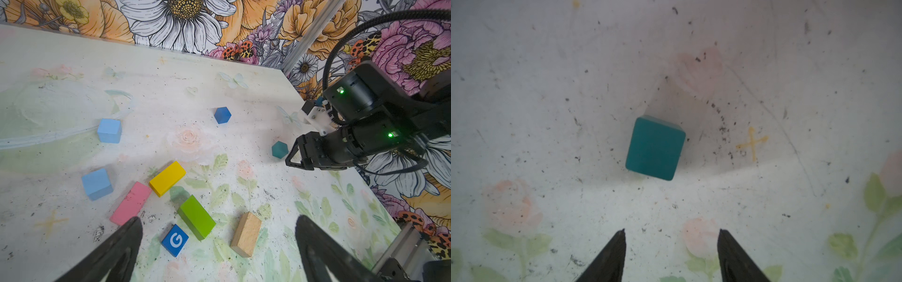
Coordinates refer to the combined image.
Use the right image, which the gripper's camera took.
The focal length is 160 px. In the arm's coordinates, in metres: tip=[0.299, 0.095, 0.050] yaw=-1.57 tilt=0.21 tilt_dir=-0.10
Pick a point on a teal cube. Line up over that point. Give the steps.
Teal cube: pixel (655, 147)
Going straight down, the gripper lands at: (669, 199)
Offset right in the picture ≈ -0.009 m
Offset up in the picture ≈ 0.049 m
Picture right, in the arm's axes = (cos(yaw), sin(yaw)) = (cos(-1.57), sin(-1.57)) = (0.001, -1.000)
Picture up, in the arm's axes = (-sin(yaw), cos(yaw)) = (1.000, 0.001)
Move = offset right × picture right + offset up × picture up = -0.009 × (0.001, -1.000) + 0.049 × (1.000, 0.001) = (0.049, 0.009) m
Goal = tip + move = (0.299, 0.095) + (0.049, 0.009) = (0.348, 0.104) m
Distance to move = √(0.049² + 0.009²) = 0.050 m
Already lined up (within 0.02 m)? 0.050 ≥ 0.02, so no
